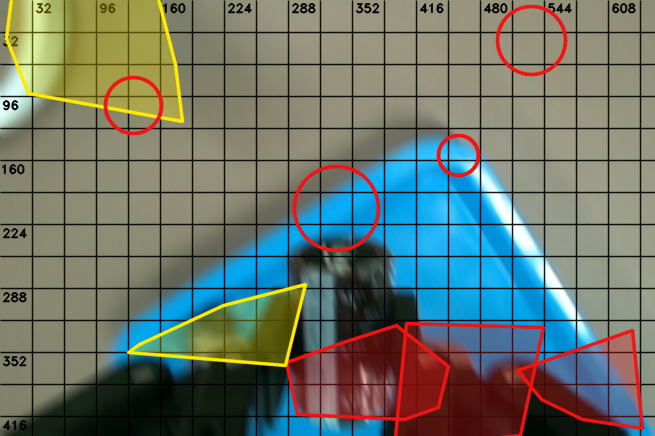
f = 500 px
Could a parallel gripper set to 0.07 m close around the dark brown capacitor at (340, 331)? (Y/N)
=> Y
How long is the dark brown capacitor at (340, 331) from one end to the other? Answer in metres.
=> 0.050 m
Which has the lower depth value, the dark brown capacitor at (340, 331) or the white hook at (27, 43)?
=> the dark brown capacitor
